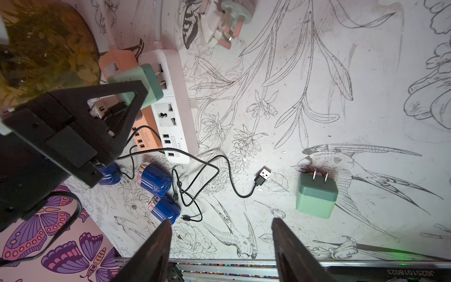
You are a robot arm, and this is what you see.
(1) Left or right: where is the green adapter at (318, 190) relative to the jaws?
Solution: Going by the photo, right.
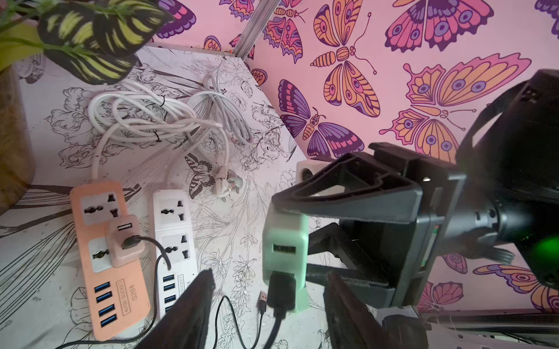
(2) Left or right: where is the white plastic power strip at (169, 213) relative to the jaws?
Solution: Going by the photo, left.
